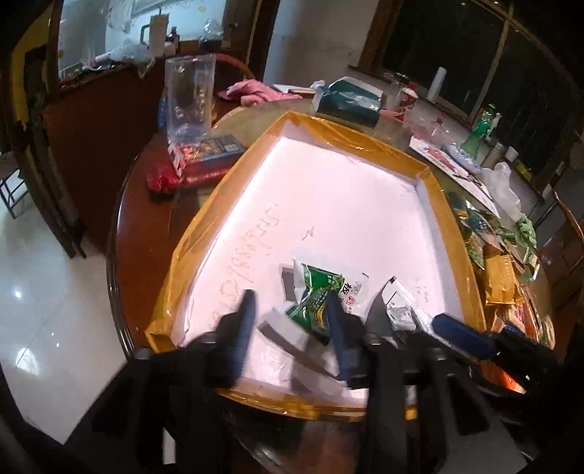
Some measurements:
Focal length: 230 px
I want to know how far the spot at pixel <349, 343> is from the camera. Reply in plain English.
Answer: 7.7 cm or so.
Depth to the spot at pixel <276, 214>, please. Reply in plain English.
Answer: Depth: 19.7 cm.
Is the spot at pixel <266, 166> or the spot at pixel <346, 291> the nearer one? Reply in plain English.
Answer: The spot at pixel <346, 291> sits closer.
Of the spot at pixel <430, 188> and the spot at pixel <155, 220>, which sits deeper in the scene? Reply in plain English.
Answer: The spot at pixel <430, 188> is the more distant one.
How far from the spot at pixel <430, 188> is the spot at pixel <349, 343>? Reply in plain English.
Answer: They're about 27.7 cm apart.
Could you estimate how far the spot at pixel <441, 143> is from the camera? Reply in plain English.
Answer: Estimated at 55.0 cm.
